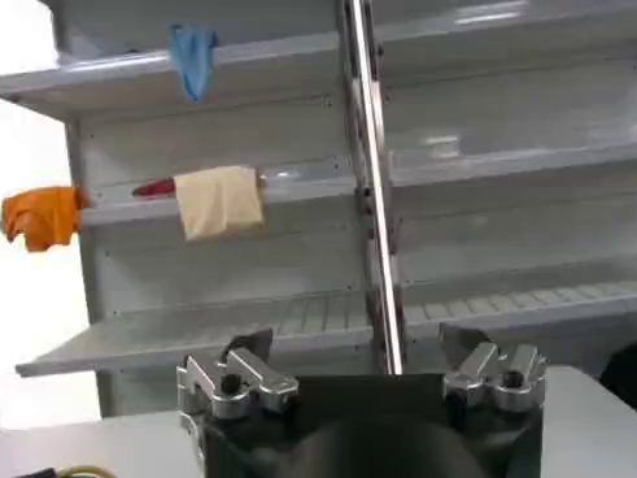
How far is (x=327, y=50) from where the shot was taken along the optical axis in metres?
1.027

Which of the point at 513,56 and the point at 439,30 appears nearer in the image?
the point at 439,30

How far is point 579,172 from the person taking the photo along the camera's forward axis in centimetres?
134.6

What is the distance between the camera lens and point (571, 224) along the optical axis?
1.358 metres

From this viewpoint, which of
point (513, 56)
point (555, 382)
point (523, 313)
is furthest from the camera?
point (513, 56)

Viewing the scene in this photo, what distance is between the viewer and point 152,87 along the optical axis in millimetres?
1201

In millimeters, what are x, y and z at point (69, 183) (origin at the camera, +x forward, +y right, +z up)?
(1431, -812, 179)

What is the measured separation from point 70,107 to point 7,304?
945 mm

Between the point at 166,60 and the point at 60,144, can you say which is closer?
the point at 166,60

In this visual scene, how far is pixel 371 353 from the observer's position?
138.4 centimetres

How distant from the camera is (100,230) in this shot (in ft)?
4.718

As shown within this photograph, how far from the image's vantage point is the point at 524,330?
1.337m

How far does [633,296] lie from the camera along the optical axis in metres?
0.970

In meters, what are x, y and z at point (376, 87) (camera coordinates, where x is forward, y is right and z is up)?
(0.868, 0.121, 0.310)

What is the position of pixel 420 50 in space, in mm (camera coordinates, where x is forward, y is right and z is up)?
(1136, 279, 511)

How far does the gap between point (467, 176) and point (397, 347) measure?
43.7cm

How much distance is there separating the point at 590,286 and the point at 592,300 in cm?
13.8

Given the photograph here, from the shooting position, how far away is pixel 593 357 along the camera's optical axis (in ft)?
4.388

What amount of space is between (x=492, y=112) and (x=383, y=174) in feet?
2.385

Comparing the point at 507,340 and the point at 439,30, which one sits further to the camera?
the point at 507,340

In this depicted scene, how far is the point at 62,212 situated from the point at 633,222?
1698 millimetres

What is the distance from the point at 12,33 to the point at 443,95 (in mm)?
1565

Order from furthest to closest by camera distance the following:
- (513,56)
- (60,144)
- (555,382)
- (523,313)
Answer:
(60,144) → (513,56) → (523,313) → (555,382)
